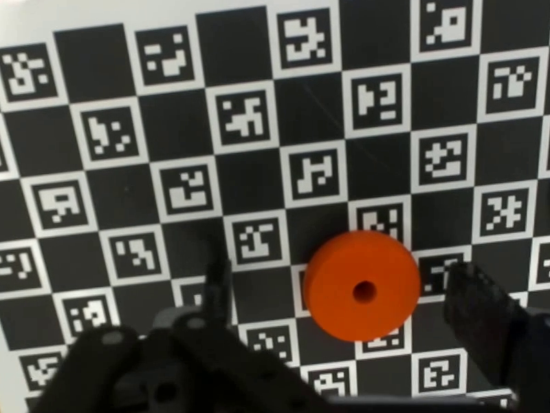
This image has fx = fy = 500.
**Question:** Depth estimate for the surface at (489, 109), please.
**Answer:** Roughly 6.1 in

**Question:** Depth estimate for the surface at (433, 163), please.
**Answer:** Roughly 6.3 in

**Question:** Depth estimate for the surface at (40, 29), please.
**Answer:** Roughly 5.4 in

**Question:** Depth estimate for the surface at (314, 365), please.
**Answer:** Roughly 7.1 in

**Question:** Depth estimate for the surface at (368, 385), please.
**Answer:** Roughly 7.3 in

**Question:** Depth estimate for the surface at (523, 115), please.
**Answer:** Roughly 6.2 in

